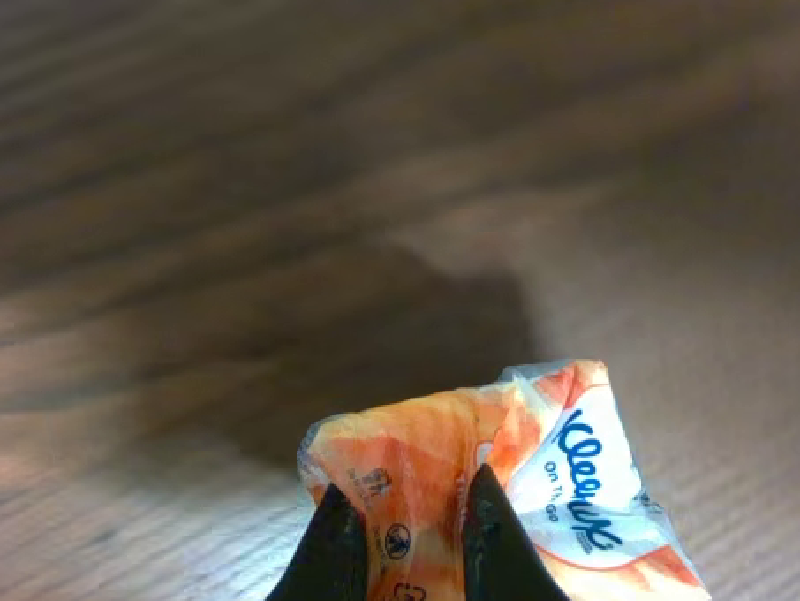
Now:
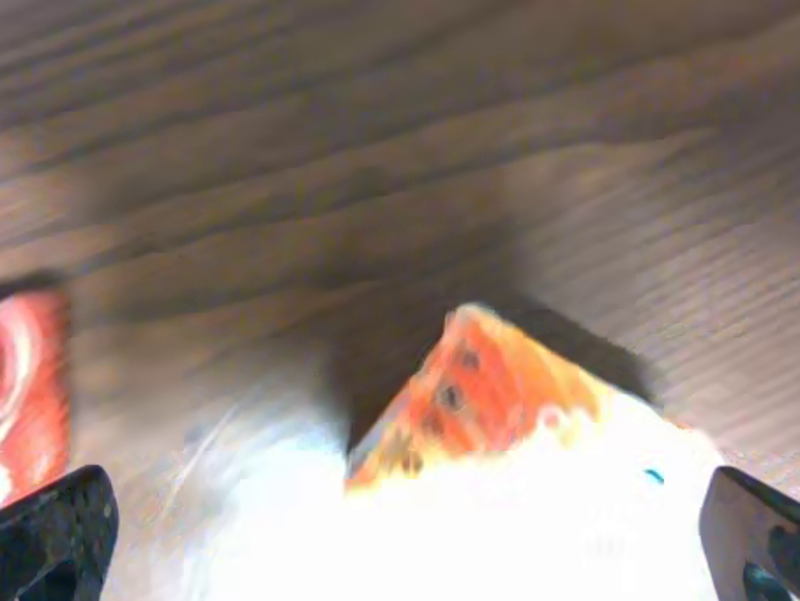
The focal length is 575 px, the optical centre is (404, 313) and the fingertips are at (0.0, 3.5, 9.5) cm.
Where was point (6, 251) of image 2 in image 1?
out of view
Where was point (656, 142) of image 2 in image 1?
[585, 188]
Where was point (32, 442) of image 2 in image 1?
out of view
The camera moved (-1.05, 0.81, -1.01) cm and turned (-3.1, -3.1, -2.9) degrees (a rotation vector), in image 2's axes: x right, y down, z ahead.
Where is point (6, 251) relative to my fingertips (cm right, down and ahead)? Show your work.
Match in image 1: out of view, so can't triangulate
Depth by eye ~ 14.2 cm
Right of the camera ~ -10.0 cm
Down from the camera ~ -1.5 cm
Offset = (right, down, depth) - fingertips = (-10.0, -1.5, 14.2) - (0.0, 3.5, 9.5) = (-10.0, -5.0, 4.7) cm
Would the fingertips close on that exact spot? no
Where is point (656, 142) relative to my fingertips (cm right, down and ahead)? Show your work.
Match in image 1: (585, 188)
Lens distortion: small
With the camera's turn undone = (585, 188) rotated by (3.1, 3.1, 2.9) degrees = (630, 163)
Shift in x = 630 - 656 = -26 px
Pixels from centre = 630 - 404 = 226 px
Depth = (focal length * move right - pixels from centre * move ahead) / shift = (575 * (-1.05) - 226 * (-1.01)) / (-26) = (-603.75 - (-228.26)) / (-26) = -375.49 / (-26) = 14.4 cm
Right of the camera = (x - centre x) * depth / focal length = (656 - 404) * 14.4 / 575 = 6.3 cm
Down from the camera = (y - centre y) * depth / focal length = (142 - 313) * 14.4 / 575 = -4.3 cm
Offset = (right, down, depth) - fingertips = (6.3, -4.3, 14.4) - (0.0, 3.5, 9.5) = (6.3, -7.8, 4.9) cm
Would the fingertips close on that exact spot? no
